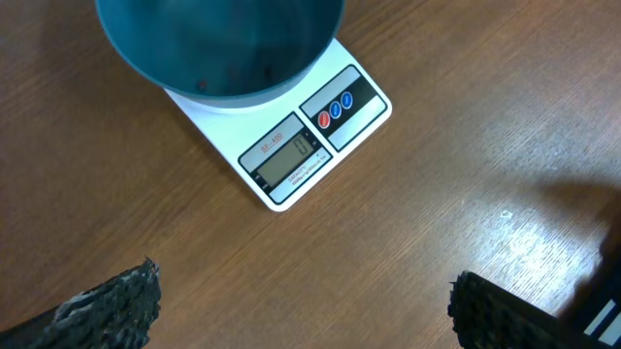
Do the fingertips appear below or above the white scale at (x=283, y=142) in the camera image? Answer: below
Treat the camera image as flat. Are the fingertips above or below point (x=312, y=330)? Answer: above
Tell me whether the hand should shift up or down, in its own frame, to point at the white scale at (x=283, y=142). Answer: down
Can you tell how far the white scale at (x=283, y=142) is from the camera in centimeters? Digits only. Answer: 28.5
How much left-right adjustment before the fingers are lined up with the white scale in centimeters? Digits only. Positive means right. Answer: -2.5
